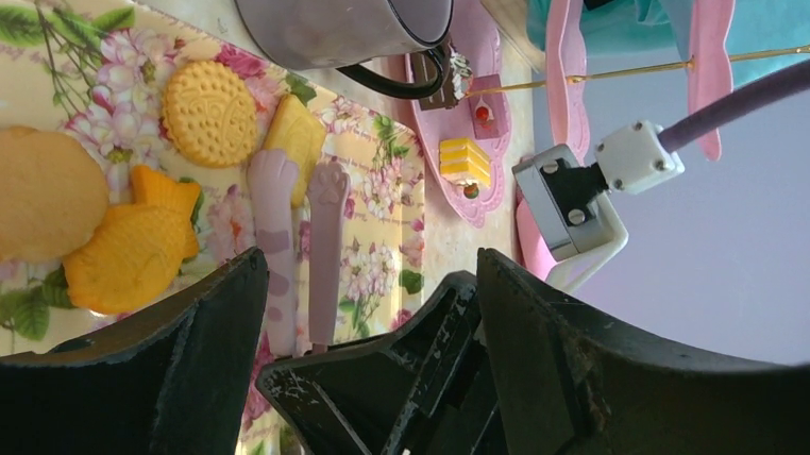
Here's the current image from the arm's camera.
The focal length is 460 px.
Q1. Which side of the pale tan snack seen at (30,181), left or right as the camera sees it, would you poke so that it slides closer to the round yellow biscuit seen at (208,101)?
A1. Left

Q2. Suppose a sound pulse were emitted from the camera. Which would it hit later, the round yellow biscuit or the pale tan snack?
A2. The round yellow biscuit

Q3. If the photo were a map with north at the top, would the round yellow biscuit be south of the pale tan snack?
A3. No

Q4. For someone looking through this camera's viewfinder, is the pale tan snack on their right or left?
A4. Left

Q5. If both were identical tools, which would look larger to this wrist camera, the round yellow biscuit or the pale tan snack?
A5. The pale tan snack

